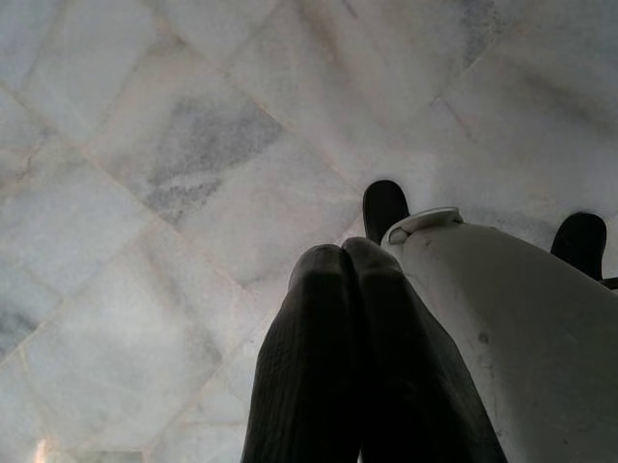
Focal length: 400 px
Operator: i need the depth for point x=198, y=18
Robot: 0.620 m
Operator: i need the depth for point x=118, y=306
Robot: 0.685 m
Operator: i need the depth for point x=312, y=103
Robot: 0.621 m
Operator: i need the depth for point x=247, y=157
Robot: 0.637 m
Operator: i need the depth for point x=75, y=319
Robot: 0.694 m
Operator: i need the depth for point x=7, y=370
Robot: 0.717 m
